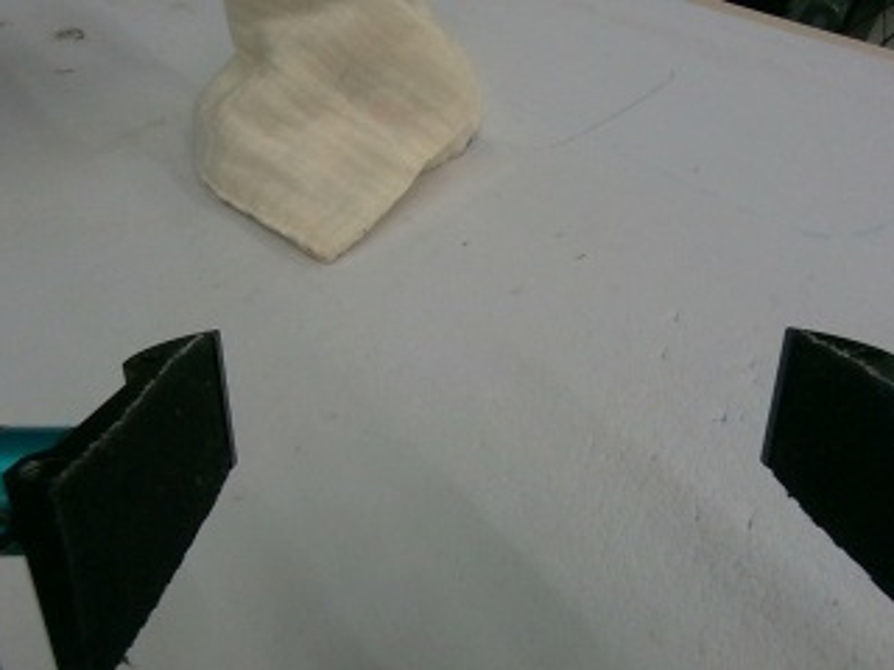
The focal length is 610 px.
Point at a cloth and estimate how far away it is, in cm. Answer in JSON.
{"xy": [331, 118], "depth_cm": 25.1}
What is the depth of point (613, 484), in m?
0.164
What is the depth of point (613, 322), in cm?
20.5
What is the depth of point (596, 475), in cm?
16.6
